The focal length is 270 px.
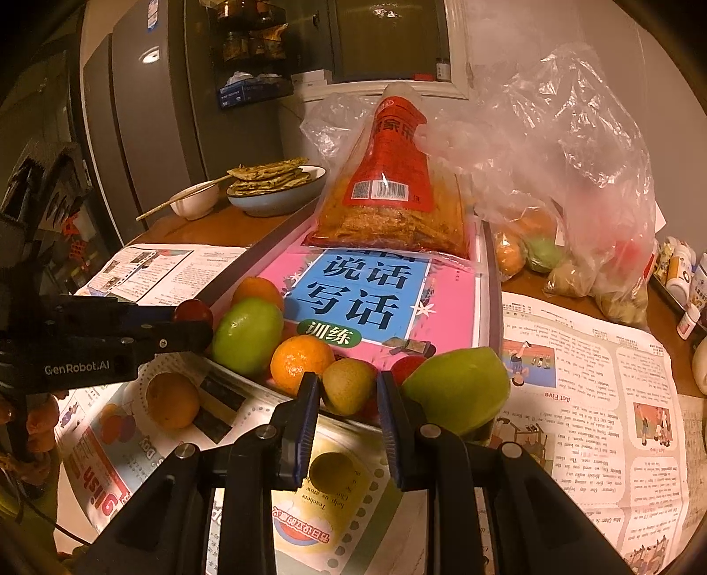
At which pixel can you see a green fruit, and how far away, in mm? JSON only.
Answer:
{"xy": [460, 389], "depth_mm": 98}

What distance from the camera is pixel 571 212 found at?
0.598 ft

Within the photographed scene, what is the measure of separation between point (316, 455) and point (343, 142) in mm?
449

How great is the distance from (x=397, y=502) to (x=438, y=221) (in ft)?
0.80

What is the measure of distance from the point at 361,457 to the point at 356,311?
114mm

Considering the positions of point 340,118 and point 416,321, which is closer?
point 416,321

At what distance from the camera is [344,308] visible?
0.22m

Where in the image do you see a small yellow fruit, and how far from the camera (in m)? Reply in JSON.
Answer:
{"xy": [332, 469], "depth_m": 0.121}

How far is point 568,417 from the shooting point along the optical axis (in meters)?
0.13

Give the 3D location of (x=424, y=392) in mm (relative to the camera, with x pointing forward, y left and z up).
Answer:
(105, -30, -34)

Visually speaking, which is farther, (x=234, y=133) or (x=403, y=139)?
(x=234, y=133)

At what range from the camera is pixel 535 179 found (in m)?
0.19

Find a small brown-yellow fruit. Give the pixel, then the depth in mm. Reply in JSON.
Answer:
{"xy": [349, 385], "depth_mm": 110}

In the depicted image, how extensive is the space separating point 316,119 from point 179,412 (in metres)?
0.50

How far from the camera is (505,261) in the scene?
9.29 inches

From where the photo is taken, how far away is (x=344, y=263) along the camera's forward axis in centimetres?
27.2

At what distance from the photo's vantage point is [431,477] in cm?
6.3

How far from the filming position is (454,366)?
0.10 m

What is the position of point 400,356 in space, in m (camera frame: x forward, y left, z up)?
(0.181, -0.034, -0.032)

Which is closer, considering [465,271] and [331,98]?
[465,271]
